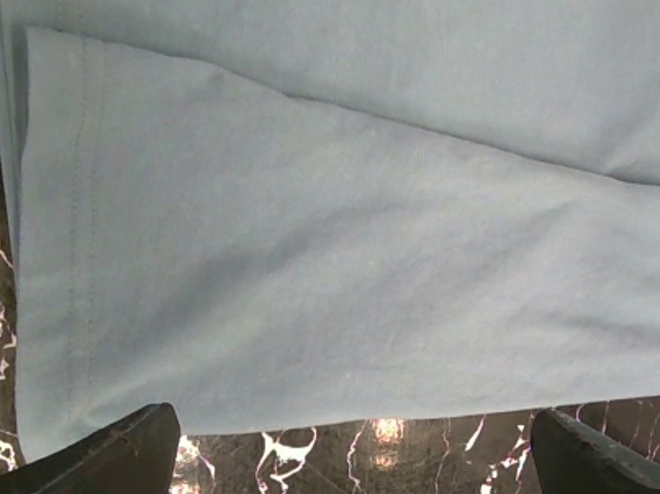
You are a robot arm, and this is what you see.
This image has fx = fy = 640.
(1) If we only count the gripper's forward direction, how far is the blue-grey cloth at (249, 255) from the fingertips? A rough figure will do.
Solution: 106 mm
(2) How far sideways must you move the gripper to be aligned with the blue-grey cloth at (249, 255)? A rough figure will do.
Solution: Left by 43 mm
